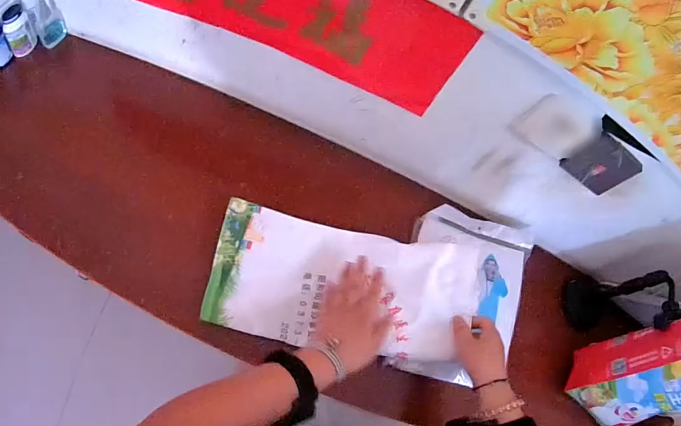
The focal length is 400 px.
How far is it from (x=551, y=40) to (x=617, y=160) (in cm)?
20.5

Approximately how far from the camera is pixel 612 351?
0.491 m

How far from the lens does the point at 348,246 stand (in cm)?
55.9

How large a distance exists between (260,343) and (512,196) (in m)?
0.437

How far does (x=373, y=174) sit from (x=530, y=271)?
0.349m

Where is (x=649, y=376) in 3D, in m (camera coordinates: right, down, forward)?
(0.456, 0.237, 0.412)

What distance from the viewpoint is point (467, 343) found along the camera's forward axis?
1.564 ft

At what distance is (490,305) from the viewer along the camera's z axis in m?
0.557

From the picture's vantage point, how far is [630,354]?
0.455m

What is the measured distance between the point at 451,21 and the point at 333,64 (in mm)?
179

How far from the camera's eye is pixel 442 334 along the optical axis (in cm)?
51.0

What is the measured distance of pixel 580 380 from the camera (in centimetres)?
52.0

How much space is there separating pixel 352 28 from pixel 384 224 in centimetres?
30.5

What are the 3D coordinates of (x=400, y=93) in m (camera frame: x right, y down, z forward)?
(0.078, -0.159, 0.503)

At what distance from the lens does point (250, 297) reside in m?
0.504

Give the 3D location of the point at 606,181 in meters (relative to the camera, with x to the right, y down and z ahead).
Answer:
(0.371, -0.049, 0.461)

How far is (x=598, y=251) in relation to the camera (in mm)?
599
